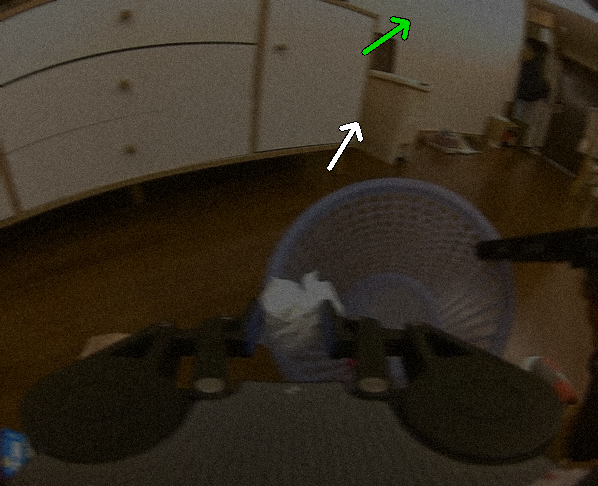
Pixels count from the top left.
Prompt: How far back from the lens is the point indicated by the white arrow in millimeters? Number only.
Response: 795

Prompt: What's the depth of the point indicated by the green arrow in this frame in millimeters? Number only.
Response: 890

